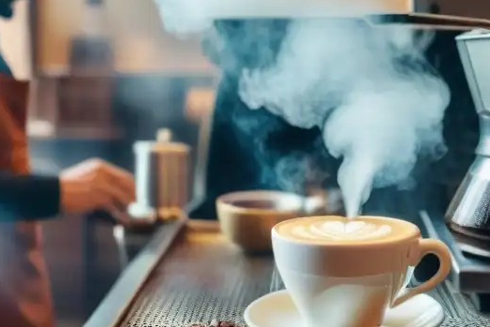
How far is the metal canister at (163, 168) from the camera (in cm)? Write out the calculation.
Edge pixels: (164, 127), (158, 220)
Physical size ≈ 18.8 cm
Size in pixels = √((164 - 158)² + (220 - 127)²) = 93 px
Focal length ≈ 850 px
Depth = focal length · physical size / size in pixels = 850 · 18.8 / 93 = 171.8 cm
